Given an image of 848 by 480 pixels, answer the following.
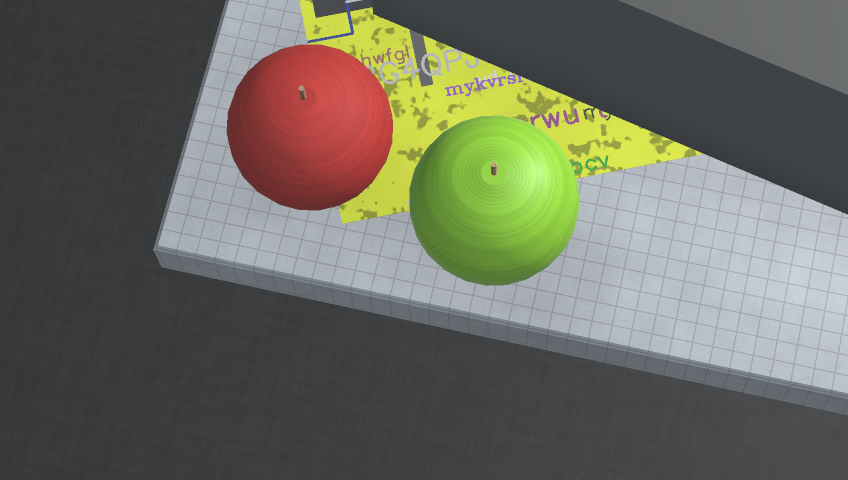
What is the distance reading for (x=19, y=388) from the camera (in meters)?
1.790

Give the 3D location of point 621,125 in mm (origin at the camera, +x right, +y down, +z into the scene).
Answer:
(93, -54, 971)

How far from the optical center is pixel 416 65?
985mm

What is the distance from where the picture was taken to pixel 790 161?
92.8 centimetres

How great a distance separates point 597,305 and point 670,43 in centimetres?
13.4

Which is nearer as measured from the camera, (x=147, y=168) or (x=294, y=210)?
(x=294, y=210)

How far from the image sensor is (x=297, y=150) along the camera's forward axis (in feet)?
2.966

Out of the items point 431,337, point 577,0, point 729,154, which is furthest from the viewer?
point 431,337

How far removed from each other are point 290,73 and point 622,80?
0.150m

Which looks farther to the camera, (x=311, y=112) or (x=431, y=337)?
(x=431, y=337)

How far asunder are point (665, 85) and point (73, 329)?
992 mm

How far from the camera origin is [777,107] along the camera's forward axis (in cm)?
88.4

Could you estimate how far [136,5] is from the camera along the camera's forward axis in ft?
6.254

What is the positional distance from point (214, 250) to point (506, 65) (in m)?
0.163

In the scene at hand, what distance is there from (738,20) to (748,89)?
0.111 metres

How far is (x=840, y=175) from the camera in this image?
0.918 metres

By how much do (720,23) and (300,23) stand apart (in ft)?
0.658

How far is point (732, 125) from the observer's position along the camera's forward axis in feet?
3.024

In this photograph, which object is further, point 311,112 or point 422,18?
point 422,18

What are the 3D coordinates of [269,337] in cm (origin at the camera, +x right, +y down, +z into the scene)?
(-13.4, 8.5, 179.8)

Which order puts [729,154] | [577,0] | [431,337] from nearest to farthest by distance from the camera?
1. [577,0]
2. [729,154]
3. [431,337]

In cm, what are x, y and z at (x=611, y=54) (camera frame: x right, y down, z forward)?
(8.3, -8.2, 91.2)

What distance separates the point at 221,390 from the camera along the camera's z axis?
178.3 cm
